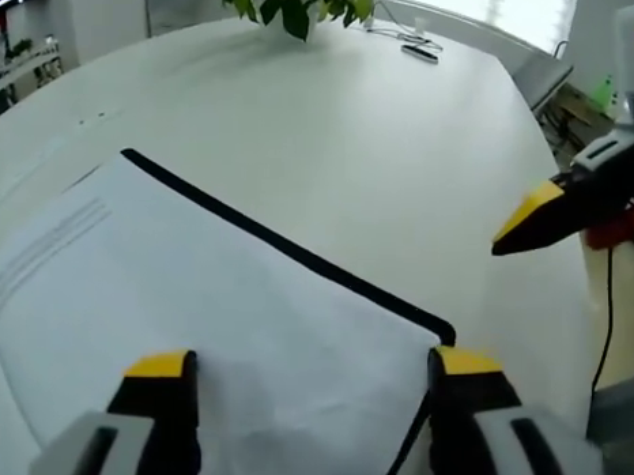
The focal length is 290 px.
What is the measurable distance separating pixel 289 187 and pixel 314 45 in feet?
1.75

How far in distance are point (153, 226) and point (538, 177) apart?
1.335 feet

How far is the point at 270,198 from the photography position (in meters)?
0.20

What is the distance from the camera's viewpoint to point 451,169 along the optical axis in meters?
0.26

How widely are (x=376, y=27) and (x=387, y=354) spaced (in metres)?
1.24

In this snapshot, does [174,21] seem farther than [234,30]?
Yes

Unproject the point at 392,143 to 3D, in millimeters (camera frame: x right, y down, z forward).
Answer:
(77, -95, 274)

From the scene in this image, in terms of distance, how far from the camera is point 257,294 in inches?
5.61

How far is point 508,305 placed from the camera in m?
0.16

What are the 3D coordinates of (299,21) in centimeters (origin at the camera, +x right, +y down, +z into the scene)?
(-3.2, -42.7, 45.1)

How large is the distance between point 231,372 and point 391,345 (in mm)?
75

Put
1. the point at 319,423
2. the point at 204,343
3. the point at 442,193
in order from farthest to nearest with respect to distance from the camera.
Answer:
the point at 442,193
the point at 204,343
the point at 319,423

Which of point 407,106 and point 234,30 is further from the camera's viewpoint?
point 234,30

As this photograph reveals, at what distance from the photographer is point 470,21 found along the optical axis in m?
1.38

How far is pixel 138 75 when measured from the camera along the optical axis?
1.313 feet

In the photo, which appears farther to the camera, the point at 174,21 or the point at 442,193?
the point at 174,21

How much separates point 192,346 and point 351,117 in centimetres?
28.2

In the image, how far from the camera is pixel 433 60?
1.925 feet

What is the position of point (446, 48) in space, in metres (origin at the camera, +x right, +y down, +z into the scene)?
(0.520, -0.737, 0.867)

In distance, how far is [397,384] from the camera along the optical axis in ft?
0.37

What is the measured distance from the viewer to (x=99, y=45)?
59.12 inches

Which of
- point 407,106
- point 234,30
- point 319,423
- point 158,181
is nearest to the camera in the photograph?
point 319,423

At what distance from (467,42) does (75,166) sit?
2248 mm
